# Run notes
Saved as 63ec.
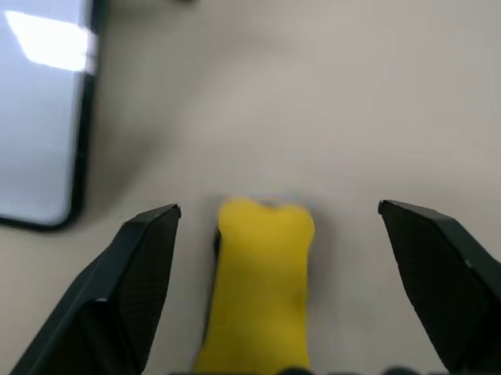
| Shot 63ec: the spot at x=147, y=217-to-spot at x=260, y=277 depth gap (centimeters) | 2.9 |
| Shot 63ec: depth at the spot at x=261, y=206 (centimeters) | 12.2 |
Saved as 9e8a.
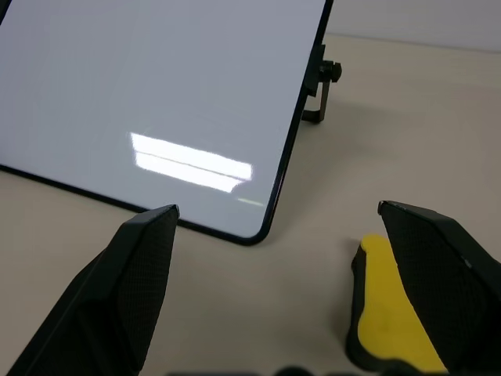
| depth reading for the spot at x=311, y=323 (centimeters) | 17.0 |
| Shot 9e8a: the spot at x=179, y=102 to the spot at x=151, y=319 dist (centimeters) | 16.3 |
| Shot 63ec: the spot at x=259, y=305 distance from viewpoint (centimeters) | 11.0 |
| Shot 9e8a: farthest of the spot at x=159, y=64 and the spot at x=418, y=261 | spot at x=159, y=64 |
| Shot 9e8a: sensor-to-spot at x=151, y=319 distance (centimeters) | 7.7 |
